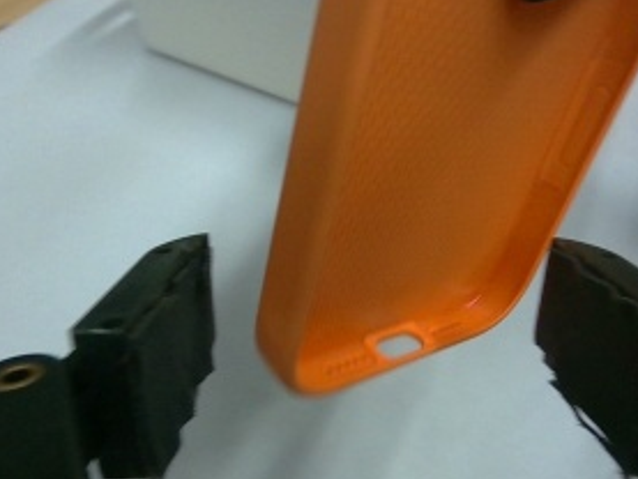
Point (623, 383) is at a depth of 0.078 meters.
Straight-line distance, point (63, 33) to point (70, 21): 0.015 meters.
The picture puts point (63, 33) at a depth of 0.366 meters.
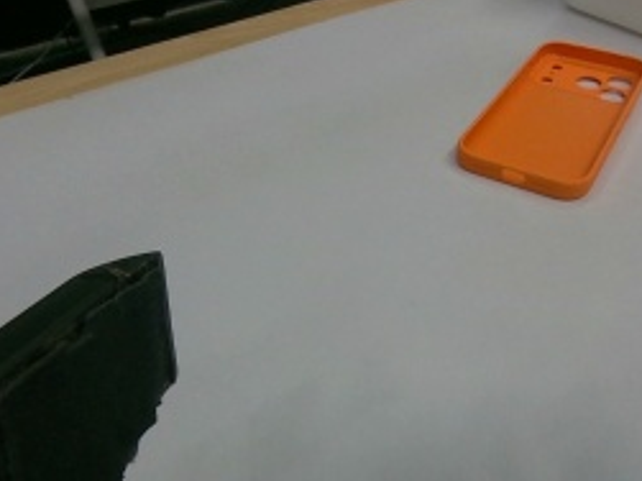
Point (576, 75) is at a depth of 0.358 meters.
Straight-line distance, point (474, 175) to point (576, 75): 0.134 meters.
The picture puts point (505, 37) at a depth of 0.418 meters.
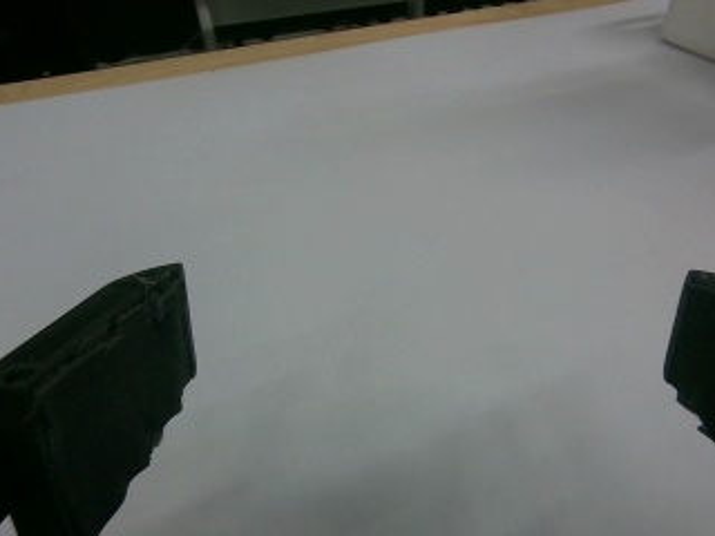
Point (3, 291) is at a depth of 0.214 meters.
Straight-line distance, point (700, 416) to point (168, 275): 0.095 meters.
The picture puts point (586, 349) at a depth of 0.183 meters.
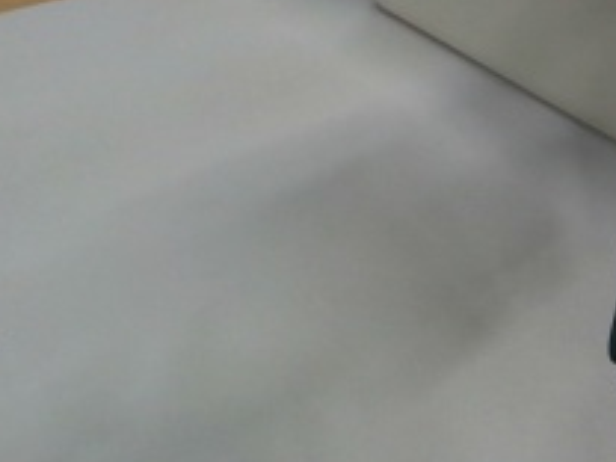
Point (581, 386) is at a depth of 0.242 meters.
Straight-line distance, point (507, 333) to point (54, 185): 0.196 meters.
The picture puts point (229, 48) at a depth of 0.370 meters.
